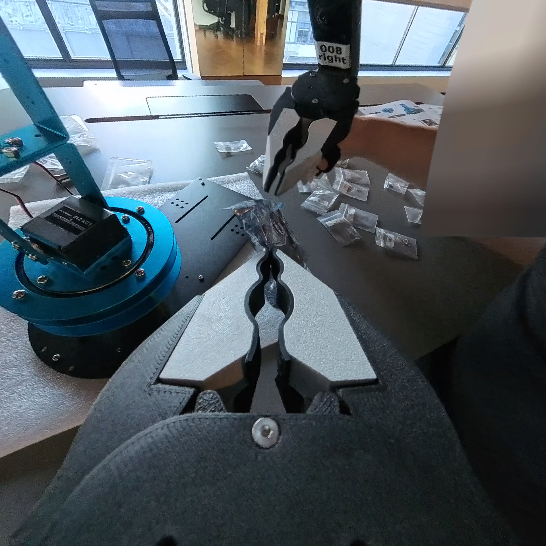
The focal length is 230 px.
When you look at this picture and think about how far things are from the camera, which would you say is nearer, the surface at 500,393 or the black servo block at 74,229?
The black servo block at 74,229

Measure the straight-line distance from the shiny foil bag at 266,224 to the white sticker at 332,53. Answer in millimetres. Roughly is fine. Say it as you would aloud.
Two hundred twenty-nine millimetres

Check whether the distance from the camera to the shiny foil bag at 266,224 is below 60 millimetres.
No

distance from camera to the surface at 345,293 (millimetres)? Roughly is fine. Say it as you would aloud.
Two hundred seventy-three millimetres

